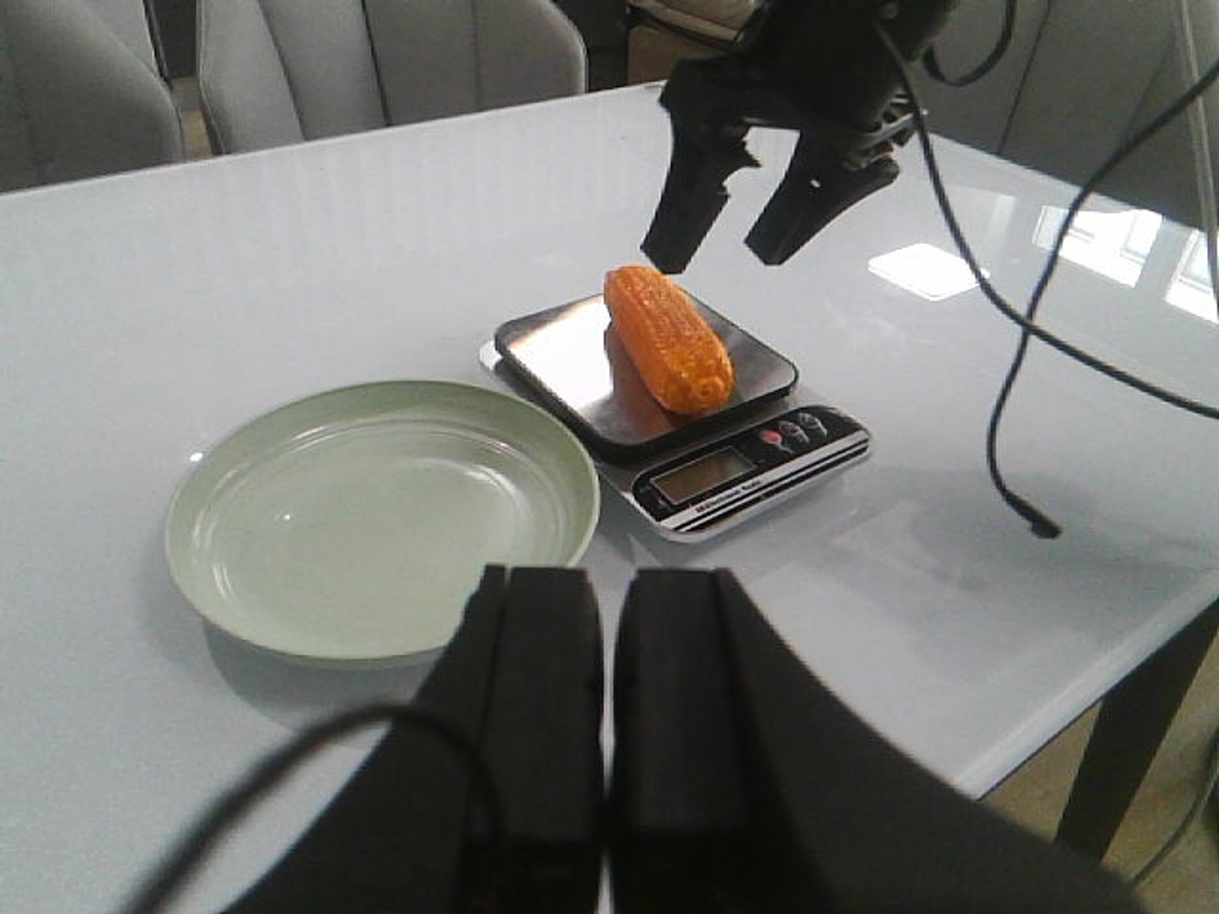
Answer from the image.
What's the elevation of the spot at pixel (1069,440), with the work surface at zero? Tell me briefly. Its height is 0 cm.
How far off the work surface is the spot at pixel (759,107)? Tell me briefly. It's 21 cm up.
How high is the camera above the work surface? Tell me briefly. It's 32 cm up.
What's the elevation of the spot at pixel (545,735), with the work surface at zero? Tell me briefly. Its height is 25 cm.
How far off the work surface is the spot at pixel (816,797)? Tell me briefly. Its height is 26 cm.
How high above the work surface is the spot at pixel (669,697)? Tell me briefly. It's 25 cm up.
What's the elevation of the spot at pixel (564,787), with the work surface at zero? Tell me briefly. Its height is 25 cm.
